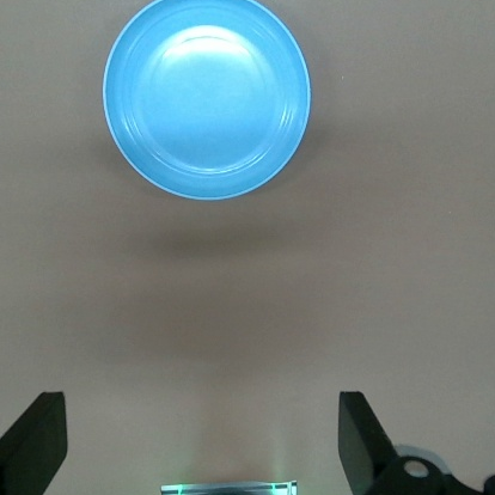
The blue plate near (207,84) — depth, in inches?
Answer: 17.9 inches.
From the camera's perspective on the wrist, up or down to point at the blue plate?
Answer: Up.
